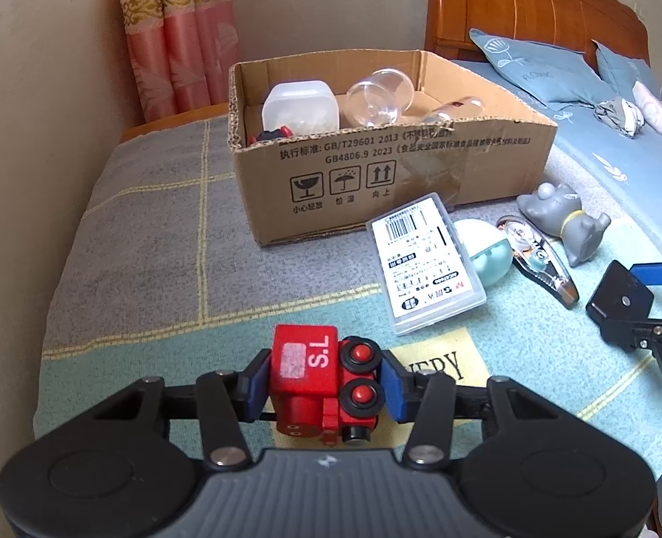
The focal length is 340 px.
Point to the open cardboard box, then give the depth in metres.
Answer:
(376, 176), 0.209 metres

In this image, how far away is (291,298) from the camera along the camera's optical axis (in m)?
0.203

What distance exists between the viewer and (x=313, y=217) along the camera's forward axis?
22.0 centimetres

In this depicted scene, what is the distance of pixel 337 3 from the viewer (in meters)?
0.934

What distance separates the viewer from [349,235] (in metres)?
0.237

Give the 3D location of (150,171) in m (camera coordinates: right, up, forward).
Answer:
(-0.178, 0.098, 0.292)

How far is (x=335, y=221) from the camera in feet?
0.750

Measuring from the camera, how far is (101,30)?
325 mm

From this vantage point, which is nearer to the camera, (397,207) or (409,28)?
(397,207)

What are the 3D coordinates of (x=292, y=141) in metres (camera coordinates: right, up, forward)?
(-0.021, 0.069, 0.174)

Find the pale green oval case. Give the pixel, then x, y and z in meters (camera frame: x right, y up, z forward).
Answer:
(489, 253), at (0.101, 0.010, 0.198)

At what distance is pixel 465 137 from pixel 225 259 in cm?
18.2

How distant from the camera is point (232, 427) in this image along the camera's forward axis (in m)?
0.070

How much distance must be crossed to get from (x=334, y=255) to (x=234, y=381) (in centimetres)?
13.3

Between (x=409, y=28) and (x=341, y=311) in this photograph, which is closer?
(x=341, y=311)

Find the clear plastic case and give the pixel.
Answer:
(426,262)

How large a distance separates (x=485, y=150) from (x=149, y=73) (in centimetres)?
51.2

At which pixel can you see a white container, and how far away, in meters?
(302, 108), 0.261 meters

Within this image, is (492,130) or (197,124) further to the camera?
(197,124)

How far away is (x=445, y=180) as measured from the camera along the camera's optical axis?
226mm

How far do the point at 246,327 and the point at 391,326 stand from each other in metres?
0.083
